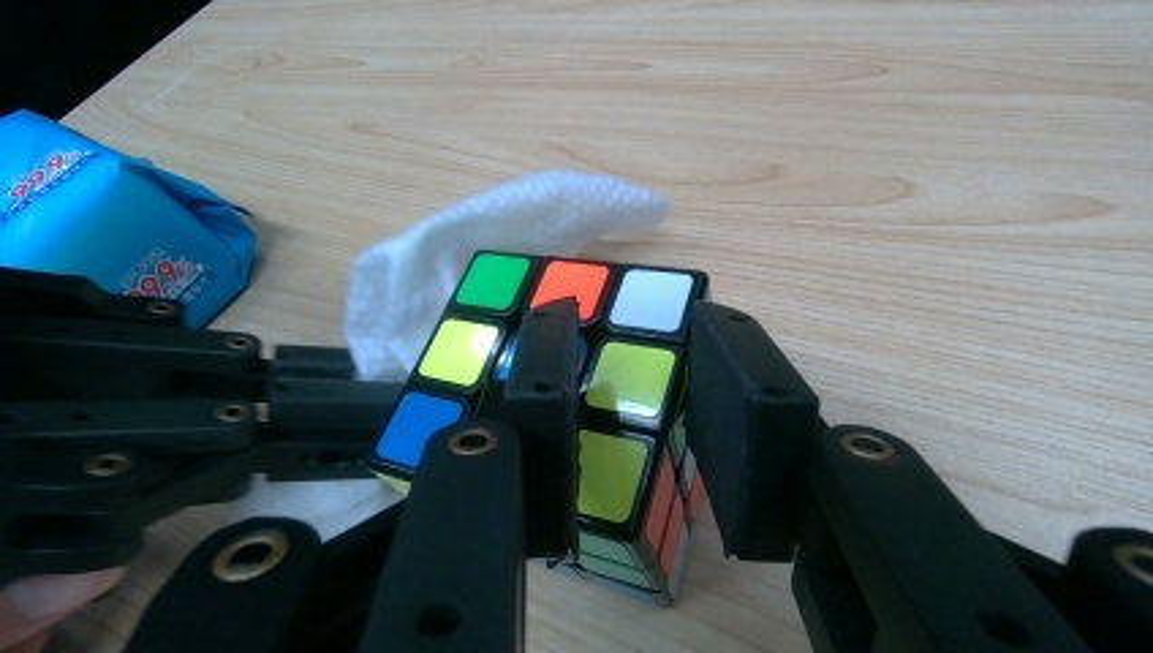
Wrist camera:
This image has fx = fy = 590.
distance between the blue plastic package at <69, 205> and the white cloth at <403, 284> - 14.0 cm
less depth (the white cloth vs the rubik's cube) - the rubik's cube
